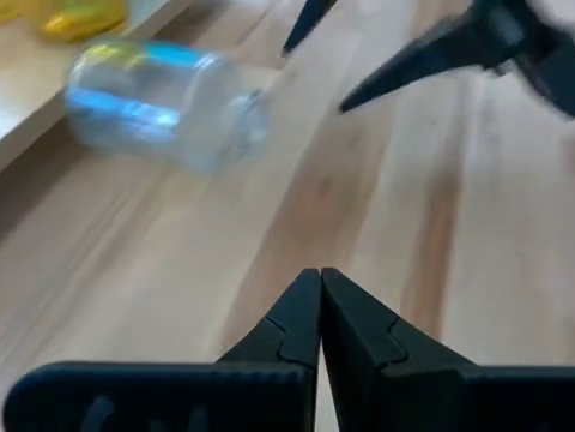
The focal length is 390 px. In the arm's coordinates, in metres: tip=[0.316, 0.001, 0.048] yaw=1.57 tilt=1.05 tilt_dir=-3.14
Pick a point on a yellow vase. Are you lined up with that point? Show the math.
Yellow vase: pixel (71, 19)
Spot straight below the gripper: (315, 364)
Gap right in the image ≈ -0.131 m
Gap up in the image ≈ 0.170 m
Image right, in the arm's axes = (cos(yaw), sin(yaw)) = (cos(1.57), sin(1.57)) = (0.001, 1.000)
Image up, in the arm's axes = (-sin(yaw), cos(yaw)) = (-1.000, 0.001)
Move = gap right · image right + gap up · image up = -0.131 · (0.001, 1.000) + 0.170 · (-1.000, 0.001) = (-0.170, -0.131) m
Goal = tip + move = (0.316, 0.001) + (-0.170, -0.131) = (0.146, -0.130) m
Length of the move = √((-0.170)² + (-0.131)²) = 0.215 m
Lined up (within 0.02 m)? 0.215 ≥ 0.02, so no
